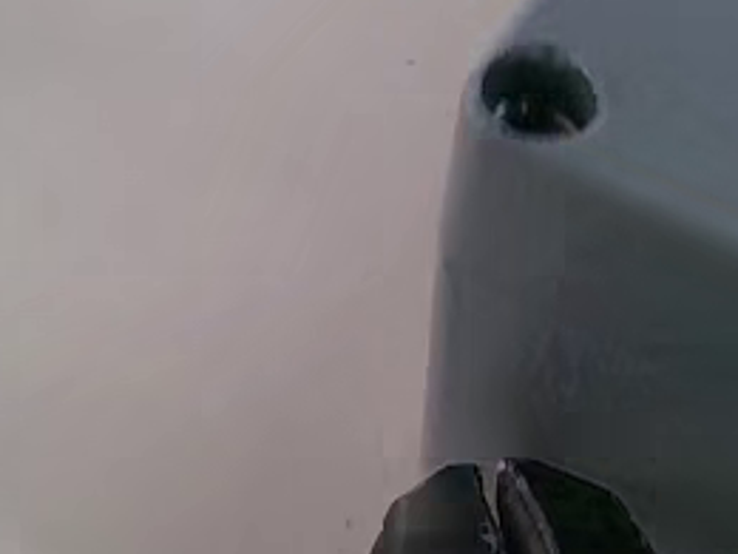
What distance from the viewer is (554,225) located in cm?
6.8

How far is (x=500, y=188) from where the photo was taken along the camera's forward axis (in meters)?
0.068

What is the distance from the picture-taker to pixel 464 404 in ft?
0.297

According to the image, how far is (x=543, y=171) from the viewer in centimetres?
6.5

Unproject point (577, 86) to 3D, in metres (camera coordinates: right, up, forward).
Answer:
(0.012, 0.011, 0.068)

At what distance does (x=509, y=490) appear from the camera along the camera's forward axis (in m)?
0.084

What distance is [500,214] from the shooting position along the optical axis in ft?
0.228

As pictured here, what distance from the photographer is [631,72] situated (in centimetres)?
6.7

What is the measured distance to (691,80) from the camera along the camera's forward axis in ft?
0.220

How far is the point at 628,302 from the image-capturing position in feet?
0.227

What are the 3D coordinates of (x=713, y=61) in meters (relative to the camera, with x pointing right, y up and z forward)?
(0.021, 0.013, 0.068)
